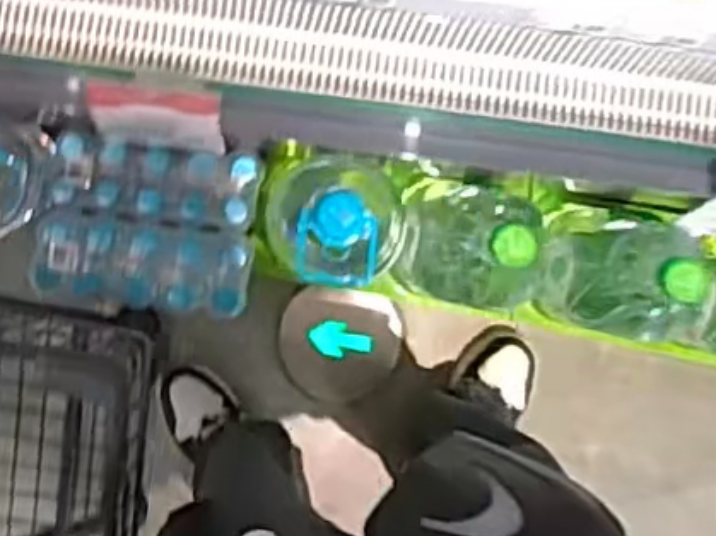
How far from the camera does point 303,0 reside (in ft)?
3.441

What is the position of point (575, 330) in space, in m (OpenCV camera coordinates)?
(0.283, 0.076, 1.388)

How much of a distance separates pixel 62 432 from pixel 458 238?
541 mm

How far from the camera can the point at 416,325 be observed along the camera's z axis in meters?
1.448

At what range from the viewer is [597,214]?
4.478ft

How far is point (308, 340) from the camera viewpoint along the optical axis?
1.429m

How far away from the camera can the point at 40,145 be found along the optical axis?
127.2 cm

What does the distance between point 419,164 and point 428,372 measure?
30.2cm

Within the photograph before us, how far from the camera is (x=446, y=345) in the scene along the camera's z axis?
1447 mm

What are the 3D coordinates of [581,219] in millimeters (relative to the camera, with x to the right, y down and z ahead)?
(293, -71, 1365)

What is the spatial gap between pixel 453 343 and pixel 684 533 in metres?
0.410

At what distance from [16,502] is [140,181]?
42.8 centimetres

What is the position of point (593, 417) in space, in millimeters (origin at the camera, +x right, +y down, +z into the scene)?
(320, 201, 1474)

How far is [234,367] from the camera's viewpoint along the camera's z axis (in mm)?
1405

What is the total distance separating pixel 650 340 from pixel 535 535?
107.3cm

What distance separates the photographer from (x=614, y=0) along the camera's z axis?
1061 mm

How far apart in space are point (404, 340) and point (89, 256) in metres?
0.495

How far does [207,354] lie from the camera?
4.573 ft
